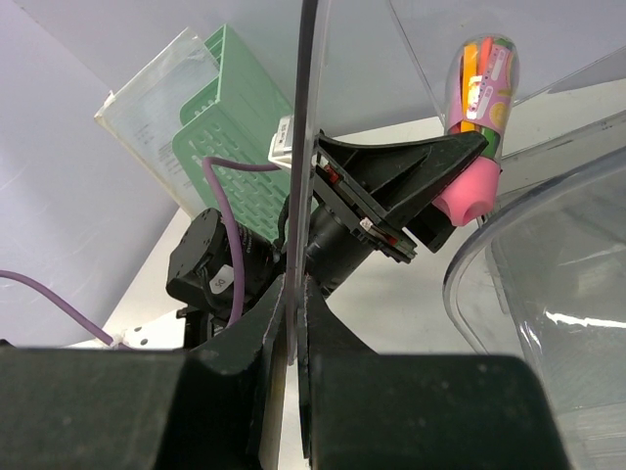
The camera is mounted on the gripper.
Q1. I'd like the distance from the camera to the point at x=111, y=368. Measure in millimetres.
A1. 33 millimetres

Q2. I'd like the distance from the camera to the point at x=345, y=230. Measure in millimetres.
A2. 279 millimetres

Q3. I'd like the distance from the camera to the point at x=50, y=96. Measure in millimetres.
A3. 833 millimetres

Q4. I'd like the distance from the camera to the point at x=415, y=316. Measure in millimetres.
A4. 440 millimetres

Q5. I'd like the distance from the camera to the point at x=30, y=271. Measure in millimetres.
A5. 809 millimetres

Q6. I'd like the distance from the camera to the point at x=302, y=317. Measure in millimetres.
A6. 100 millimetres

